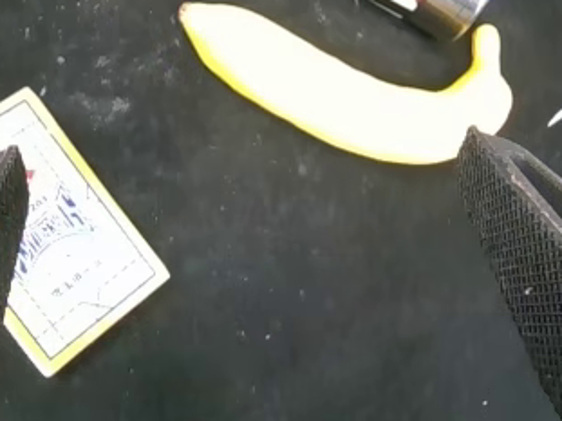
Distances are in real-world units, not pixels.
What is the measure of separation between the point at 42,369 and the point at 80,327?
20 mm

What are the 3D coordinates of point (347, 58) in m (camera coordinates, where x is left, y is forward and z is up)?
(-0.034, 0.310, 0.080)

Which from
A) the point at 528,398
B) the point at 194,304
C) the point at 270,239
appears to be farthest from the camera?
the point at 528,398

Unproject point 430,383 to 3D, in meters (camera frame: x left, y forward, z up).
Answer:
(-0.069, 0.295, -0.082)

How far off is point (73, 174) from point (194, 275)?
69mm

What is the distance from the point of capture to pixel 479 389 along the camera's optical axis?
0.31 meters

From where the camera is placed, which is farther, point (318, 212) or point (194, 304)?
point (318, 212)

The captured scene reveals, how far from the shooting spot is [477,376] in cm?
30.8

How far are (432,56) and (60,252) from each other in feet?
0.76

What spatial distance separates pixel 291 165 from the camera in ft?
0.93

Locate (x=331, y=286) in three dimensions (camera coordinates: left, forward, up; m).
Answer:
(-0.022, 0.281, -0.035)

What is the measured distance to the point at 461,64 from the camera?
34.4cm

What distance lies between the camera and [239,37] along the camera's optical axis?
0.26 metres

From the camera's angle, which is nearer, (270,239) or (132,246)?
(132,246)

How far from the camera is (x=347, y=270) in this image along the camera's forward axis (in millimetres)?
286

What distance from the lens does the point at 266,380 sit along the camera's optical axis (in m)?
0.26

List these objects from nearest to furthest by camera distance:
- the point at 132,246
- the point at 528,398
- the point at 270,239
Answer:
the point at 132,246 < the point at 270,239 < the point at 528,398

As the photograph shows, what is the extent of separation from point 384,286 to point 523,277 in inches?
7.50

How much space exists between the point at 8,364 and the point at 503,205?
187 millimetres

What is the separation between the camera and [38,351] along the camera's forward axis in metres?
0.21

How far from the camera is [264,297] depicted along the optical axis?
0.27 m

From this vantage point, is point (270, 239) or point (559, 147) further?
point (559, 147)

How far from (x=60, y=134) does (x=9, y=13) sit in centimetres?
6.5
